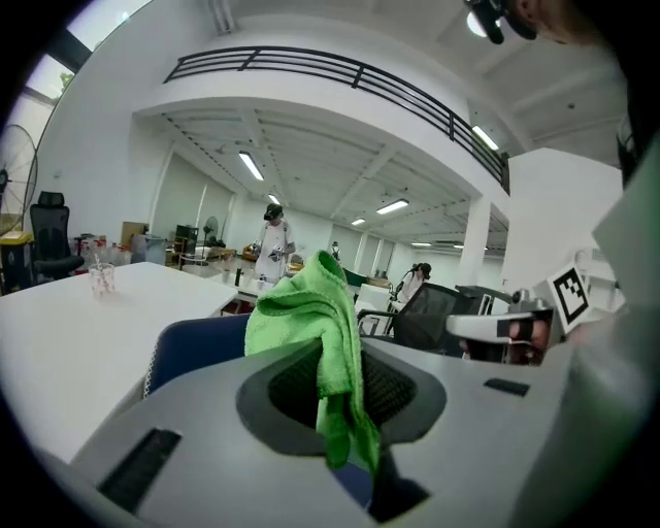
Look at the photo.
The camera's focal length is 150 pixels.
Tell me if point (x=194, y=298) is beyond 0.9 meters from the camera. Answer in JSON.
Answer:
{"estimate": false}
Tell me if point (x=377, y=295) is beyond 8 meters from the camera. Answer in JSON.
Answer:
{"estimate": false}
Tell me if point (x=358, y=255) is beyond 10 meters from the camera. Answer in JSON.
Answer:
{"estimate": false}
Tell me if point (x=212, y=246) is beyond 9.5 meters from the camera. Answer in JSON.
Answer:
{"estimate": false}
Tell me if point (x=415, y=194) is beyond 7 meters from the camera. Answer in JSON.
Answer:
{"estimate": false}
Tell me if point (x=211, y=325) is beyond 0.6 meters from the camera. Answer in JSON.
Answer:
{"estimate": false}
